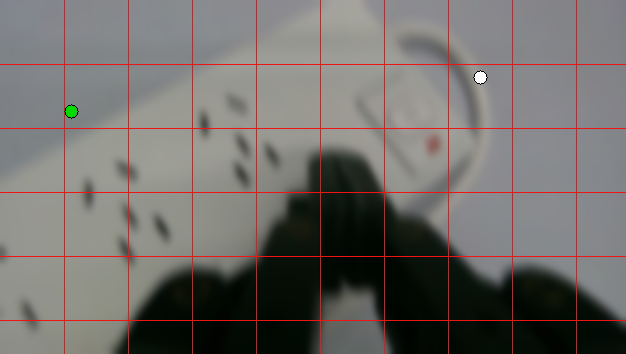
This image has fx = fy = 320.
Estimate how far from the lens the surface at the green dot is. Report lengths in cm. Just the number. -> 13.2
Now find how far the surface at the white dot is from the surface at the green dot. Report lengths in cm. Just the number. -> 18.3
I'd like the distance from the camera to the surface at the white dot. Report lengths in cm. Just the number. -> 15.2
